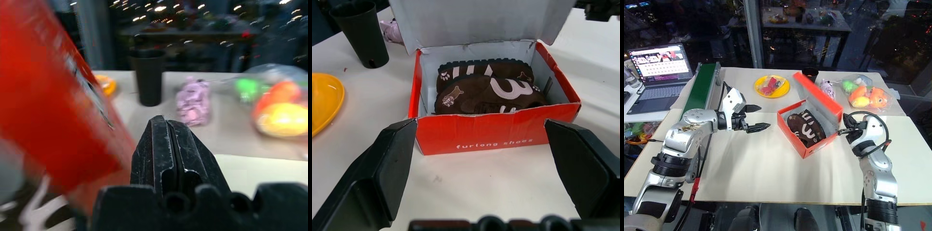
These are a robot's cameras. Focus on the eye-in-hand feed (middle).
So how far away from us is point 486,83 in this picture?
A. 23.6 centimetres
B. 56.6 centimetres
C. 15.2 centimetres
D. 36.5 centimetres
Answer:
A
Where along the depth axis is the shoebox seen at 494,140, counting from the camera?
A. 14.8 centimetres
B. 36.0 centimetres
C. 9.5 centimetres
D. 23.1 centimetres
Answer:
D
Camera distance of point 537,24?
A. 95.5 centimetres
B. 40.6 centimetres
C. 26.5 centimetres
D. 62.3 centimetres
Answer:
C
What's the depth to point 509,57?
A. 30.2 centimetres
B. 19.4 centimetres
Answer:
A
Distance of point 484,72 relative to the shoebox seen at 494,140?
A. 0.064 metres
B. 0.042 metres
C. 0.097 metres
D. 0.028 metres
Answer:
C
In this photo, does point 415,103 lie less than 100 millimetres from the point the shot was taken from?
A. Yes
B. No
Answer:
B
